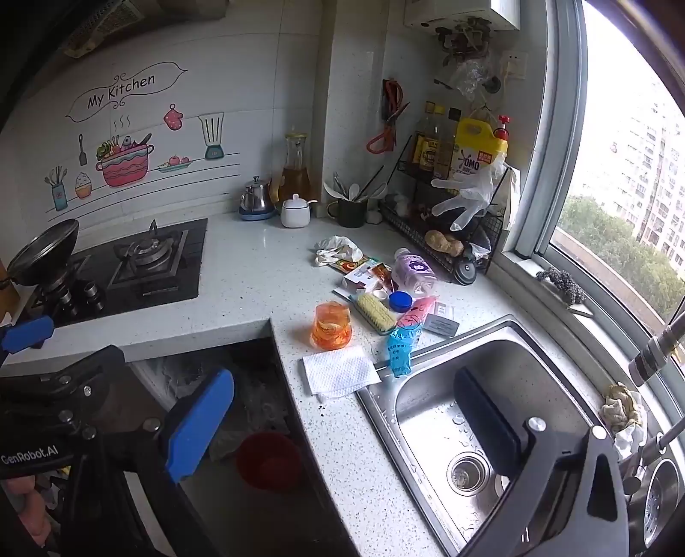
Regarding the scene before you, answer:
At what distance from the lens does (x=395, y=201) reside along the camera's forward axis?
737 millimetres

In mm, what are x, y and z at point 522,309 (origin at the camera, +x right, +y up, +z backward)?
(419, -39, -504)

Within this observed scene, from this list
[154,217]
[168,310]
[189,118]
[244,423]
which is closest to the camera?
[168,310]

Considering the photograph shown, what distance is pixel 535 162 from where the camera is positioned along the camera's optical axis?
1.328 ft

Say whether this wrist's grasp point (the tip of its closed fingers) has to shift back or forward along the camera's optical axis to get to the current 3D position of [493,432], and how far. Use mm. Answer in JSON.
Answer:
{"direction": "back", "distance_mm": 60}

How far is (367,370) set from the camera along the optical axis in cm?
34.0

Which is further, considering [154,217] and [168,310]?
[154,217]

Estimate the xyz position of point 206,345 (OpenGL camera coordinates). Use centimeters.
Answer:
(-23.9, -9.2, -40.4)

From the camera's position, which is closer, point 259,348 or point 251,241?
point 251,241

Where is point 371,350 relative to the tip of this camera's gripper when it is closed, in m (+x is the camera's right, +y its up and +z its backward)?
(0.042, -0.052, -0.260)

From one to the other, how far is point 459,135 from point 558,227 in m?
0.331

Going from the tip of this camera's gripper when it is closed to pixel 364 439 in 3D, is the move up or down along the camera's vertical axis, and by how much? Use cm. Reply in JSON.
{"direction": "down", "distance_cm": 14.0}

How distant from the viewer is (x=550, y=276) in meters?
0.434

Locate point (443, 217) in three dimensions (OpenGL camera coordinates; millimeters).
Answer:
(241, 181, -574)

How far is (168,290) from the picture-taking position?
445 millimetres

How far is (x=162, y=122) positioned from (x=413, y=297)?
2.800 feet

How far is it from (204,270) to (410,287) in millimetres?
444

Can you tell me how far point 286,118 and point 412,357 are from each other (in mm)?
758

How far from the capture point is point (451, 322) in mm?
407

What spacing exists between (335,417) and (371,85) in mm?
776

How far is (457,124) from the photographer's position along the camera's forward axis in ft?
1.648

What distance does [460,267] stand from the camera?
0.545 m

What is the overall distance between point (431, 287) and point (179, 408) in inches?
19.78

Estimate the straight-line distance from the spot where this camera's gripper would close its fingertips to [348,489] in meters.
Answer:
0.201

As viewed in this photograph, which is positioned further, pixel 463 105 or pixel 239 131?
pixel 239 131

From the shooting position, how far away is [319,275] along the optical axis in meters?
0.538

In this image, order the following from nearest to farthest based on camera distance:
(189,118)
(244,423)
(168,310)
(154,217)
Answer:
(168,310)
(189,118)
(154,217)
(244,423)
